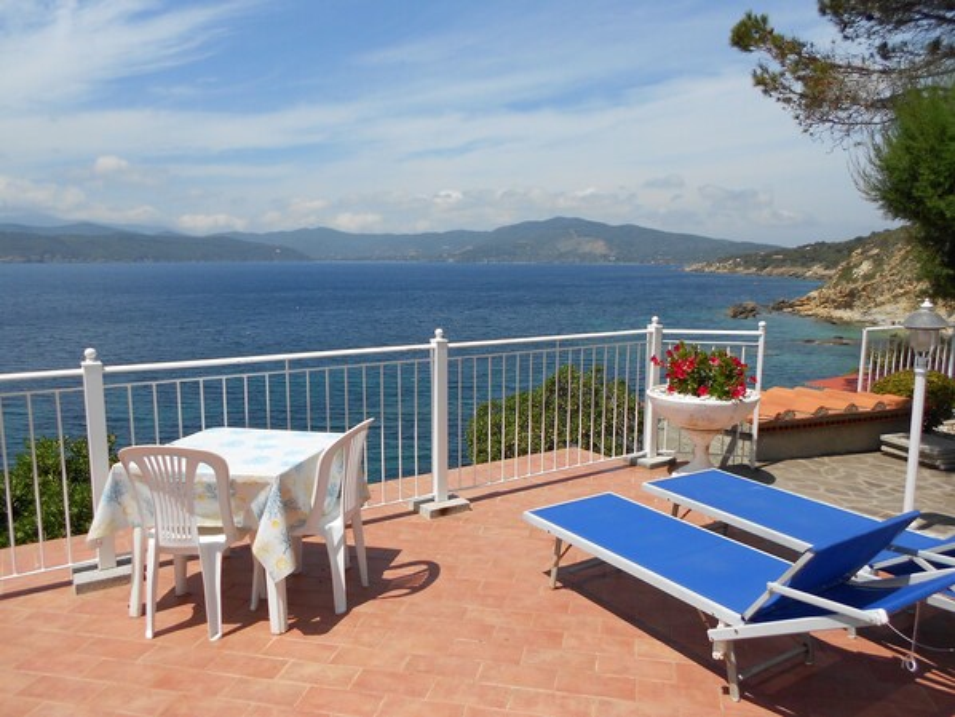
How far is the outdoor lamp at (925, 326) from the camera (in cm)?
419.5
